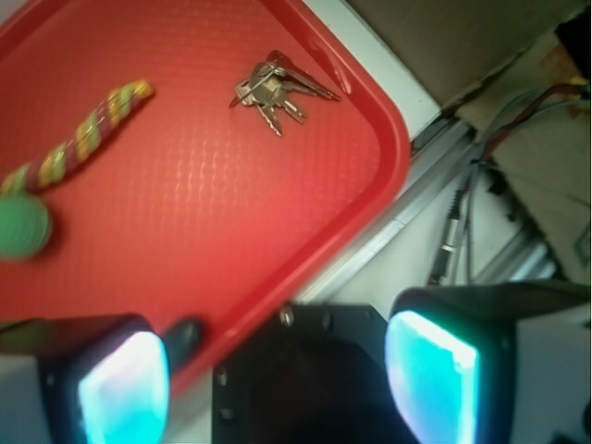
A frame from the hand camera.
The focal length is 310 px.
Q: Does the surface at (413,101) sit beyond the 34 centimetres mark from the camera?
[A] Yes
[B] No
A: B
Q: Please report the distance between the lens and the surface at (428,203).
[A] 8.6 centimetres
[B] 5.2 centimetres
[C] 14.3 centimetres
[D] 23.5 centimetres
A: D
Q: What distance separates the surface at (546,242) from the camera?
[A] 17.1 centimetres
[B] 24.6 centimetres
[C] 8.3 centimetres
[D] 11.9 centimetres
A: B
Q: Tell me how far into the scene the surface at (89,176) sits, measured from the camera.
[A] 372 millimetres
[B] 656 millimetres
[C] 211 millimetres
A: C
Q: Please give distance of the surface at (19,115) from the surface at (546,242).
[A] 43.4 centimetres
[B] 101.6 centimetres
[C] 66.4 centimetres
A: A
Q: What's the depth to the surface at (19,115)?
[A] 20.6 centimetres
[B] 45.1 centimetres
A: A
